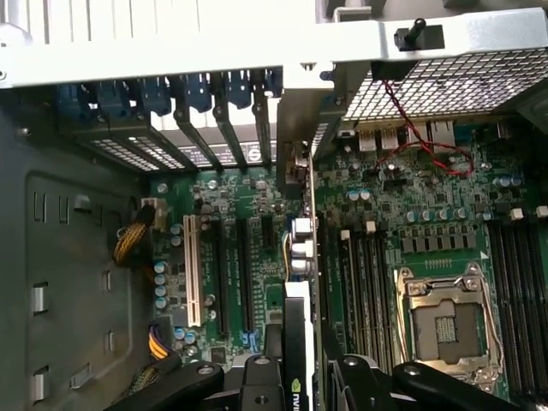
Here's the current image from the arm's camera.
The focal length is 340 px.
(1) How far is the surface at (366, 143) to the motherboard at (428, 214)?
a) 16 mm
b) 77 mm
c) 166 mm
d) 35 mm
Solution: b)
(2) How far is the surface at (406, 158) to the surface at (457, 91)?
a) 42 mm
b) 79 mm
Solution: b)
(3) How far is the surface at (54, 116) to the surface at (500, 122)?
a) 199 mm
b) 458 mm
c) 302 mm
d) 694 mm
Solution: c)
